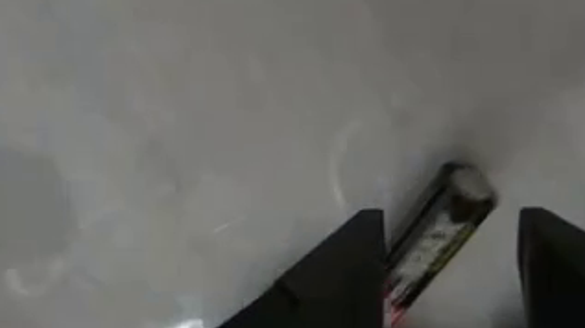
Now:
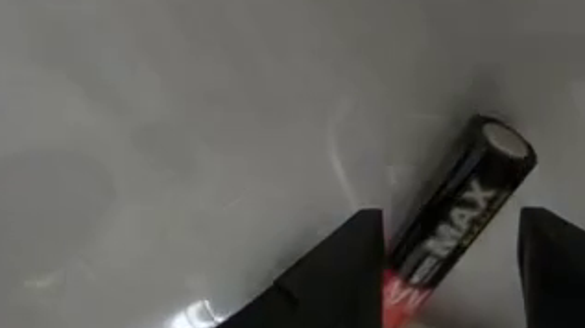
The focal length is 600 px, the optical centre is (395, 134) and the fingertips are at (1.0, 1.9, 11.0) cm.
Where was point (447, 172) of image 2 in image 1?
[420, 211]
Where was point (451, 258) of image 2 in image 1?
[422, 282]
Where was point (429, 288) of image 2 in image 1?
[403, 307]
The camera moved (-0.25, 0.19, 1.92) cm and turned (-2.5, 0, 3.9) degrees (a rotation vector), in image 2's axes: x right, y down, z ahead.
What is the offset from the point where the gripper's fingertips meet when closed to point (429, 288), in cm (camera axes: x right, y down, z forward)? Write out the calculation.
In image 1: (403, 307)
Lens distortion: small
Without the rotation = (403, 307) rotated by (2.5, 0, -3.9) degrees = (414, 278)
Shift in x = 414 − 429 = -15 px
Pixels from centre = 414 − 395 = 19 px
Depth = (focal length × move right − pixels from centre × move ahead) ÷ shift = (600 × (-0.25) − 19 × 1.92) ÷ (-15) = (-150 − 36.48) ÷ (-15) = -186.48 ÷ (-15) = 12.4 cm
Right of the camera = (x − centre x) × depth ÷ focal length = (429 − 395) × 12.4 ÷ 600 = 0.7 cm
Down from the camera = (y − centre y) × depth ÷ focal length = (288 − 134) × 12.4 ÷ 600 = 3.2 cm
Offset = (right, down, depth) − fingertips = (0.7, 3.2, 12.4) − (1.0, 1.9, 11.0) = (-0.3, 1.3, 1.4) cm
If I closed now, would that point be between the fingertips? maybe
